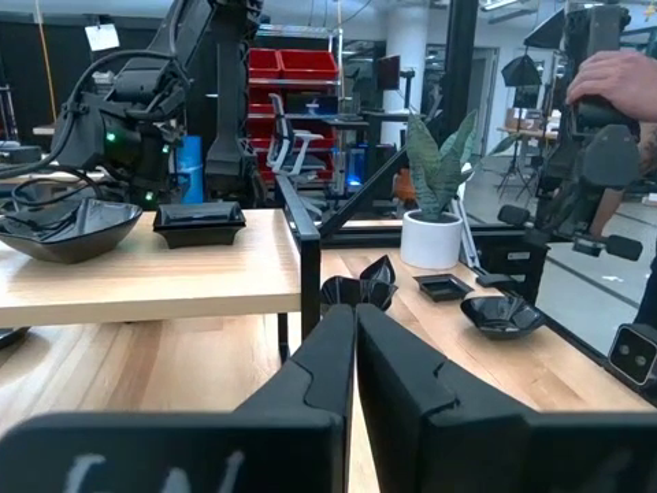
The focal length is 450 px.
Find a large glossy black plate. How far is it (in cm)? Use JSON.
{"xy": [501, 315], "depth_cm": 50.7}
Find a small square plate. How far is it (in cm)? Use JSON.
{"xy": [441, 286], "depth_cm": 61.4}
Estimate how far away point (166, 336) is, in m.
0.495
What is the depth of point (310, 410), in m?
0.059
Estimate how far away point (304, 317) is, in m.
0.251
